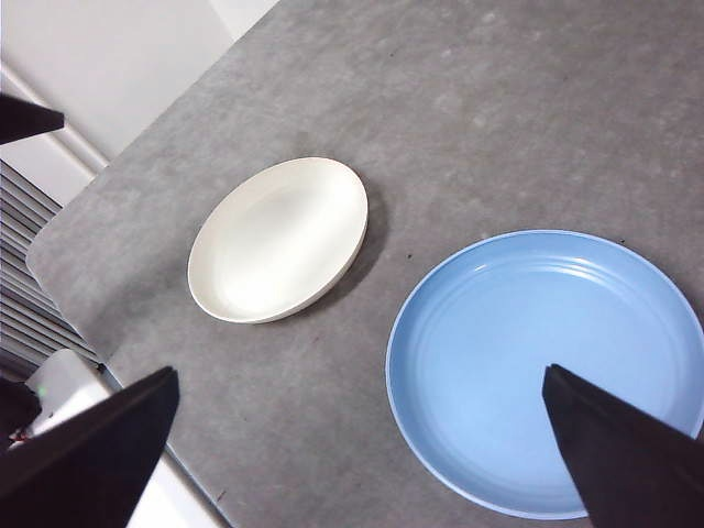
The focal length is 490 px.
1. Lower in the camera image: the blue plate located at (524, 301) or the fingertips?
The fingertips.
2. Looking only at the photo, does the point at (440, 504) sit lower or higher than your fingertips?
Lower.
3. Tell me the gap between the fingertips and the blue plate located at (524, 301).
0.269 meters.
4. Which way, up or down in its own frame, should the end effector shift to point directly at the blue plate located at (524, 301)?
Down.
